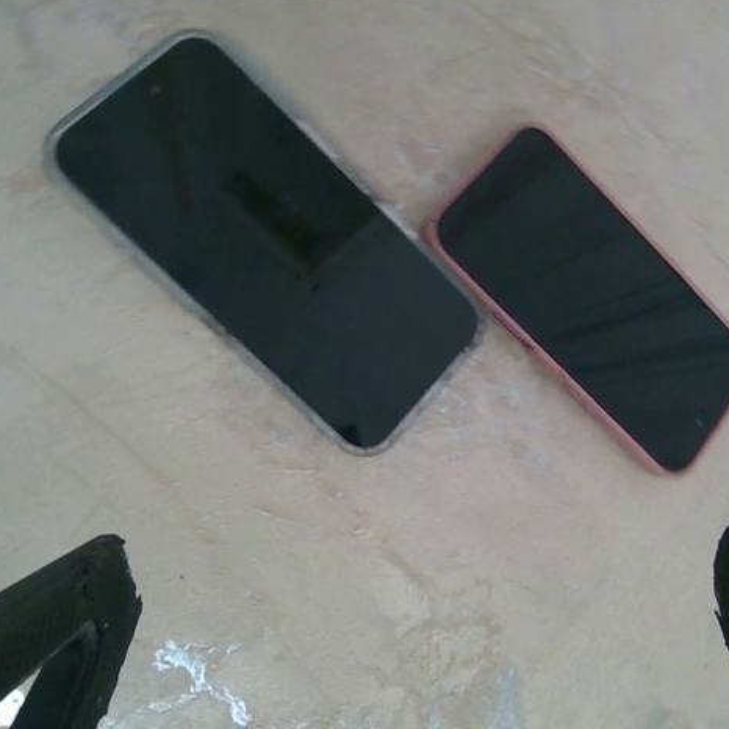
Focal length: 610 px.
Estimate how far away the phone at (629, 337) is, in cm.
25.5
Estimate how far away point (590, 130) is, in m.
0.265
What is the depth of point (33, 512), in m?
0.191
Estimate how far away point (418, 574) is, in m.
0.225
